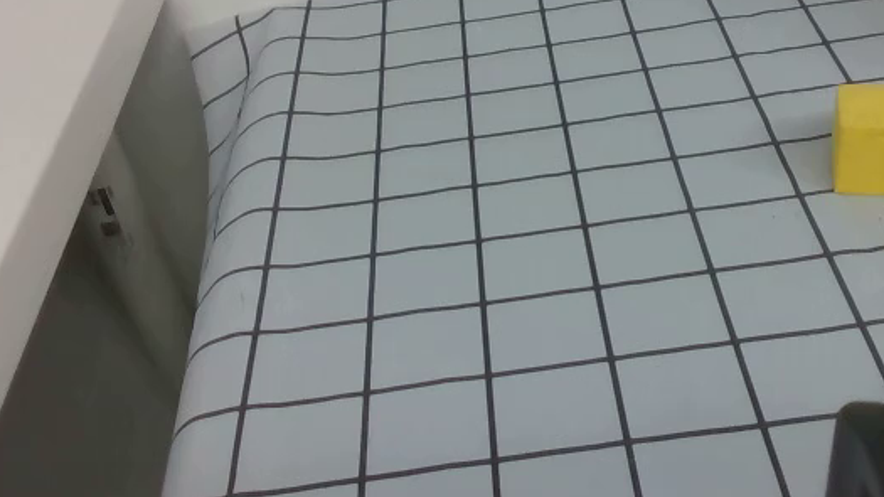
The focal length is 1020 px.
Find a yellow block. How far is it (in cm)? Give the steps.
Position in the image: (883, 122)
Edges: (881, 85), (881, 194)
Apparent size = 194 − 85 = 109 px
True size ≈ 5.0 cm
Depth = focal length × true size / apparent size = 1020 × 5.0 / 109 = 46.8 cm
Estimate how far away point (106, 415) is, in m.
0.84
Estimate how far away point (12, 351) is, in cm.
42.6
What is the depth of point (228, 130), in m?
0.66
